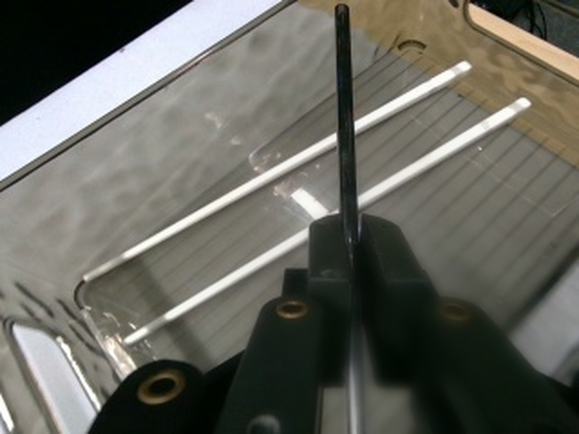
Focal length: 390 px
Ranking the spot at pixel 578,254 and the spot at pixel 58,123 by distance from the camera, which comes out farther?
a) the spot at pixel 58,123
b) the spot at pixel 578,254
a)

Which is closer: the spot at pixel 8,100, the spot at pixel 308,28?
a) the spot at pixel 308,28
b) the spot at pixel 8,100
a)

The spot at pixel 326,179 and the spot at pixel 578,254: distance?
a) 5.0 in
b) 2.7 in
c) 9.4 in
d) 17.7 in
a)

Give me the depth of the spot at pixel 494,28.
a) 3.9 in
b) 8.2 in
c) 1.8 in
b)

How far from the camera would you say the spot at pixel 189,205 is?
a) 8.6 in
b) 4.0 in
a)

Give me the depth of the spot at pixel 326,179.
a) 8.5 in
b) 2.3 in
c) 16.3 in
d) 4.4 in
a)

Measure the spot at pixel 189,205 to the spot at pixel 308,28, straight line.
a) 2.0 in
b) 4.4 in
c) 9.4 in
b)

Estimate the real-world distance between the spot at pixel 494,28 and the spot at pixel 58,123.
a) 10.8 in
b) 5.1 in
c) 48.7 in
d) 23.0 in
a)

